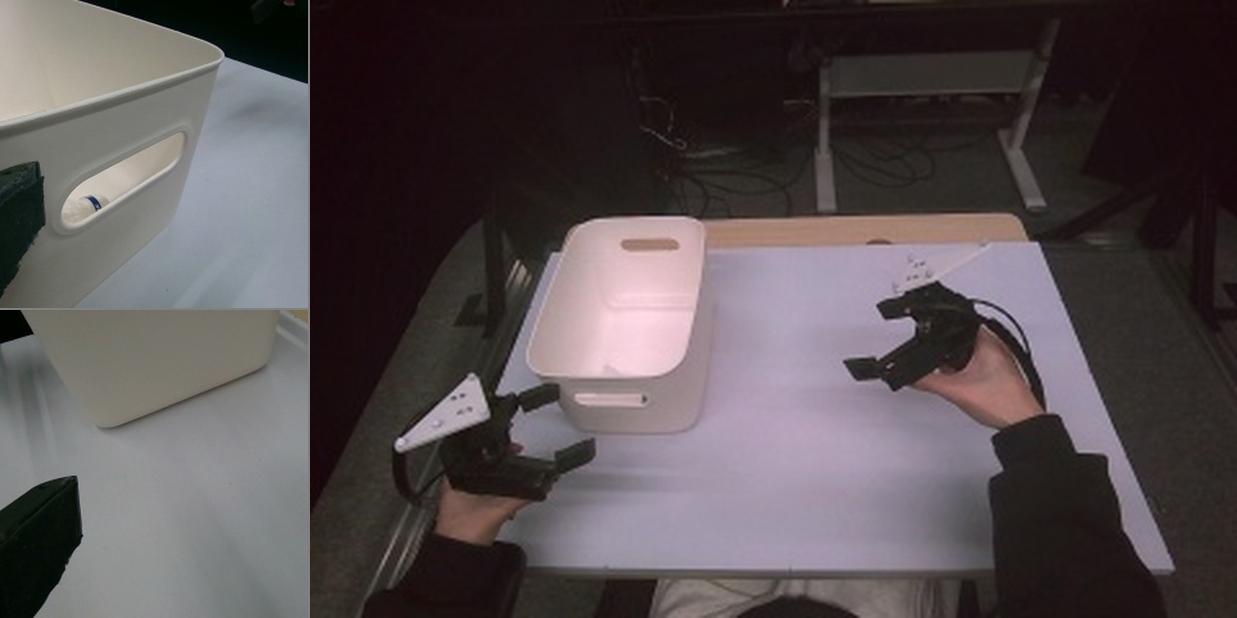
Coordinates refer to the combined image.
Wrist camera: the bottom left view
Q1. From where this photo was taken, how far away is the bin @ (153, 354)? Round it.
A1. around 26 cm

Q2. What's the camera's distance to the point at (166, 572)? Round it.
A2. around 22 cm

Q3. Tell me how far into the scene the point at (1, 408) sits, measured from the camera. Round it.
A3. around 39 cm

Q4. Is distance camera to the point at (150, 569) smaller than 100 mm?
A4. no

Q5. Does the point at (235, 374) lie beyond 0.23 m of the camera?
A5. yes

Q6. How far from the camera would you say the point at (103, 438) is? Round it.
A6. around 32 cm

